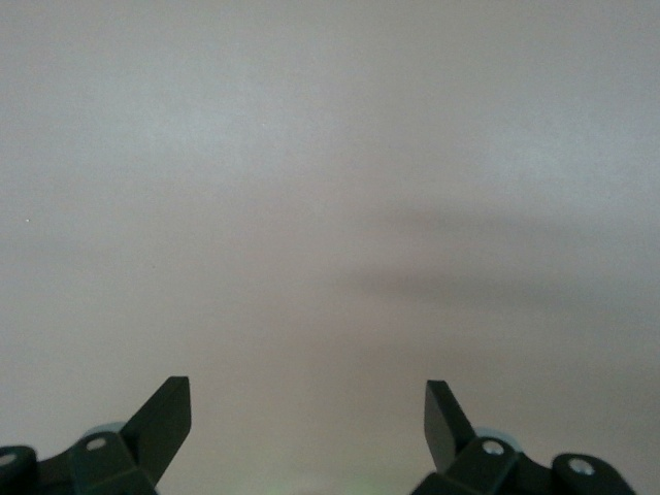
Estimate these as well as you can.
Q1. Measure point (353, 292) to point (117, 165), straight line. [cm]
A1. 39.8 cm.

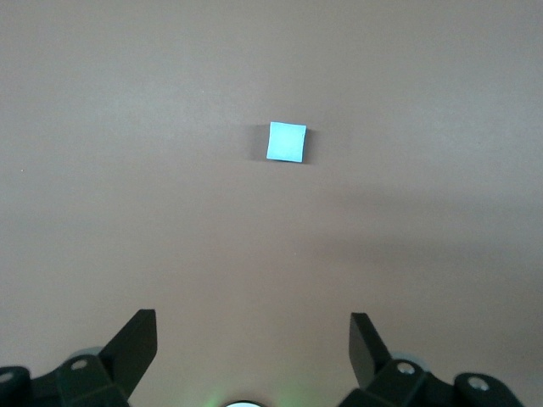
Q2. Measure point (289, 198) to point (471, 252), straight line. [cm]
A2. 36.8 cm.

